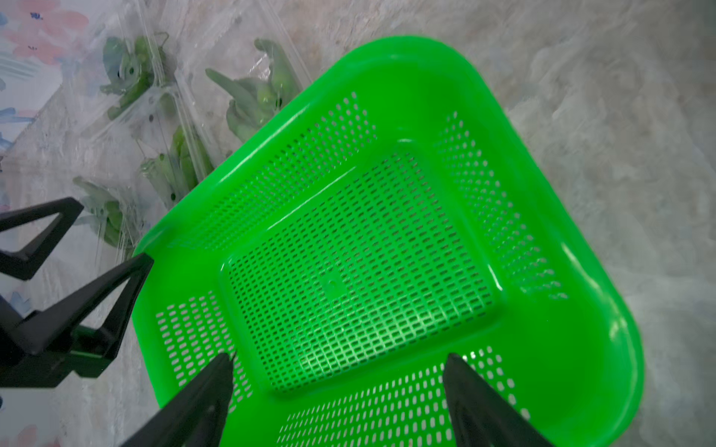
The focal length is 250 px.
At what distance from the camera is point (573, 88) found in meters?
0.208

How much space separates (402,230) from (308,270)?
0.384ft

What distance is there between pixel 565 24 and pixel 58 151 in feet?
2.621

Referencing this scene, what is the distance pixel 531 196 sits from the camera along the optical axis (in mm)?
145

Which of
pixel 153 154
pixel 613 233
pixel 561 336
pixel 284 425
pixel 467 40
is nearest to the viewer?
pixel 561 336

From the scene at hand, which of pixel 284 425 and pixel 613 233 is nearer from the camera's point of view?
pixel 613 233

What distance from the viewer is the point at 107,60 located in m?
0.350

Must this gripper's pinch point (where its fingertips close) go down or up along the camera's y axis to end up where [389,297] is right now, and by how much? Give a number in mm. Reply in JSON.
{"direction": "down", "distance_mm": 22}

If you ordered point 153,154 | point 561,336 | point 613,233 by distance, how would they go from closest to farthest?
1. point 561,336
2. point 613,233
3. point 153,154

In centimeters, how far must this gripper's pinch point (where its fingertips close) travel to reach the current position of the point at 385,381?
19.4

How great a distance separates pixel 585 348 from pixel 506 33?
24.0cm

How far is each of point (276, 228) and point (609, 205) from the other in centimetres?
31.9

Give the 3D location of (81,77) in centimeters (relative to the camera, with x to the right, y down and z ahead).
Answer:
(-48.6, -25.3, 46.3)

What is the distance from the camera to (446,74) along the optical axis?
15.7 centimetres

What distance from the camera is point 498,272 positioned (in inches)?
8.89

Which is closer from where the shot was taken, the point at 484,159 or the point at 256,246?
the point at 484,159

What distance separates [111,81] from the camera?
1.197 ft

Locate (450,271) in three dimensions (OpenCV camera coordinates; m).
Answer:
(0.102, 0.043, 0.242)

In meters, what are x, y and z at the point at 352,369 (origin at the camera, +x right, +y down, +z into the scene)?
(0.009, 0.152, 0.280)

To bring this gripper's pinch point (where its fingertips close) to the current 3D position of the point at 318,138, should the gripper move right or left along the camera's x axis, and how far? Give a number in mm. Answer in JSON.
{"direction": "left", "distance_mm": 23}

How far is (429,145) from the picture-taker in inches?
9.42

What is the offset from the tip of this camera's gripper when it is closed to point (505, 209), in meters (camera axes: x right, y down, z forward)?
(0.112, -0.060, 0.080)

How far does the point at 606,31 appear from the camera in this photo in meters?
0.201

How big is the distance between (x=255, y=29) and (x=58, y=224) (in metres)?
0.287

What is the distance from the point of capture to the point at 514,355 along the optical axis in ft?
0.659

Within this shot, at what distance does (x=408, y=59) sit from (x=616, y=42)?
0.593ft

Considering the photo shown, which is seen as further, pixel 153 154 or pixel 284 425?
pixel 153 154
